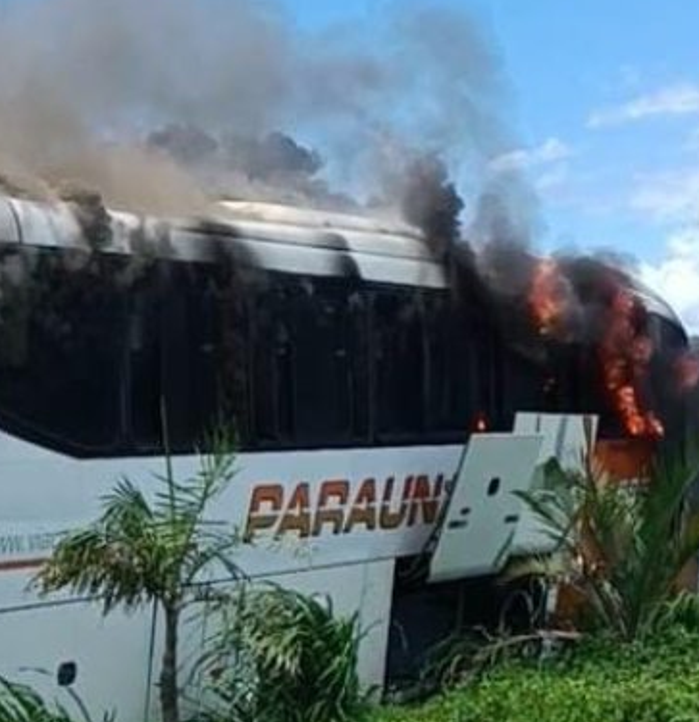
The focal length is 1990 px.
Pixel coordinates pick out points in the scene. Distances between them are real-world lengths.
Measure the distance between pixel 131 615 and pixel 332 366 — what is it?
2.16 metres

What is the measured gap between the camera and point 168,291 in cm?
918

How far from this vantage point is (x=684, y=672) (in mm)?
10859

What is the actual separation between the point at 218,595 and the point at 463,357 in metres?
3.41

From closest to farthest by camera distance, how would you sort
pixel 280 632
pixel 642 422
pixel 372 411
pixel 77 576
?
1. pixel 77 576
2. pixel 280 632
3. pixel 372 411
4. pixel 642 422

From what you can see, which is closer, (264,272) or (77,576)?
(77,576)

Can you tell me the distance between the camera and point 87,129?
32.9ft

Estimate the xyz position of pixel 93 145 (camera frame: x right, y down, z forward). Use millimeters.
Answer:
(-1279, -1077, 9904)

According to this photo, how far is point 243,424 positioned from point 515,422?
2.97 m

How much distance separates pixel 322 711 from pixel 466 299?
3295mm

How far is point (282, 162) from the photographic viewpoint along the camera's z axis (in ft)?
38.5

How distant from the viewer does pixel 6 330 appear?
811 centimetres

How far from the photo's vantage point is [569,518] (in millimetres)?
11535

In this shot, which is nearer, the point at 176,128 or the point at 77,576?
the point at 77,576

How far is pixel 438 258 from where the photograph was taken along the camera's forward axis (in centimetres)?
1155

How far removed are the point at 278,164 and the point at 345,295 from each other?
1407 mm

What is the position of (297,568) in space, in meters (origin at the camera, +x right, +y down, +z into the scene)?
(-0.26, 1.05, 10.00)

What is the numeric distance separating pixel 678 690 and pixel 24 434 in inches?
149

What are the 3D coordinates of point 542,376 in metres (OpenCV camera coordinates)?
(1.21, 0.10, 12.60)

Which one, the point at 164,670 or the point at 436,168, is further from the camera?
the point at 436,168

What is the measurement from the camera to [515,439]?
1165 centimetres

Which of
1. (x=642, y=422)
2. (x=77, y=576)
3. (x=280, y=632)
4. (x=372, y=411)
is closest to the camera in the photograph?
(x=77, y=576)

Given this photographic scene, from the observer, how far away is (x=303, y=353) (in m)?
10.2
